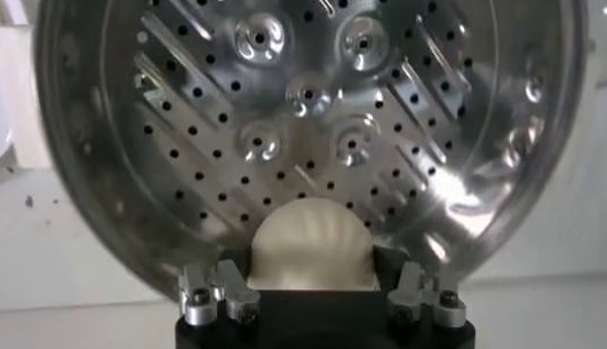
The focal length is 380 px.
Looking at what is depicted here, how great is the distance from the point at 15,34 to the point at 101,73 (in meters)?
0.05

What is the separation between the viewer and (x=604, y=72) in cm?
44.3

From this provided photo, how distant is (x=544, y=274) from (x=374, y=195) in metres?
0.42

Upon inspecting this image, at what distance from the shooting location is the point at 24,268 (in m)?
0.45

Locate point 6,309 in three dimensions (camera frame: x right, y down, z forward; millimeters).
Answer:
(-383, 174, 472)

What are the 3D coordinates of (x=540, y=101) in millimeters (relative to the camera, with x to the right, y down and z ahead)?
(148, -46, 236)

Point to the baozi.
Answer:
[311,244]

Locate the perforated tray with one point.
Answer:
[302, 103]

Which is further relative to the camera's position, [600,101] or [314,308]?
[600,101]

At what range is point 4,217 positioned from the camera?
42.7 centimetres

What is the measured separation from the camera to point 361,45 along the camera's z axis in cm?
26.1

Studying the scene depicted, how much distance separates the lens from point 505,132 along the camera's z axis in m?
0.26

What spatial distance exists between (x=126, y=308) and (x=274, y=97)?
0.38 meters

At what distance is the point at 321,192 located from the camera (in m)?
0.30

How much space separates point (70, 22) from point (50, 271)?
39.0 cm

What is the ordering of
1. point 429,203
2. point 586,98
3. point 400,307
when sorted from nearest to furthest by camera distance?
point 400,307 < point 429,203 < point 586,98

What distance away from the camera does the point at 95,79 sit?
0.743 feet

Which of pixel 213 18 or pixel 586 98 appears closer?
pixel 213 18

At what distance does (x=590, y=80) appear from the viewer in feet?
1.46
